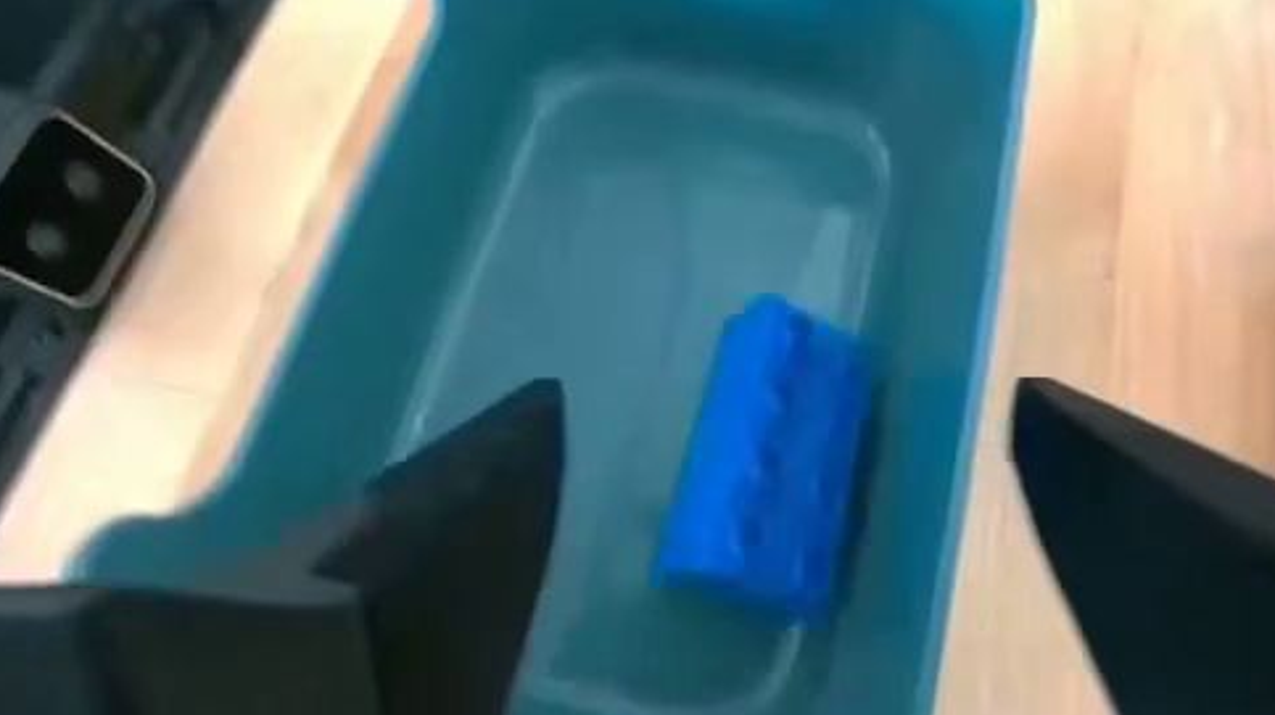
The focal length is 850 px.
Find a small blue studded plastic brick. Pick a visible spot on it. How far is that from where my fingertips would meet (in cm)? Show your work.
Where the fingertips would meet: at (788, 409), depth ≈ 10.9 cm
Small blue studded plastic brick: at (758, 515), depth ≈ 18.9 cm
Ahead = object depth − fingertip depth = 18.9 − 10.9 = 8.0 cm
Right of the fingertips ≈ 0.1 cm
Down from the fingertips ≈ 3.7 cm
Distance = √(ahead² + right² + down²) = √(8.0² + 0.1² + 3.7²) = 8.8 cm
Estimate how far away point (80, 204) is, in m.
0.234
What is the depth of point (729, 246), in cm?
24.1
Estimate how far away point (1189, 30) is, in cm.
26.1
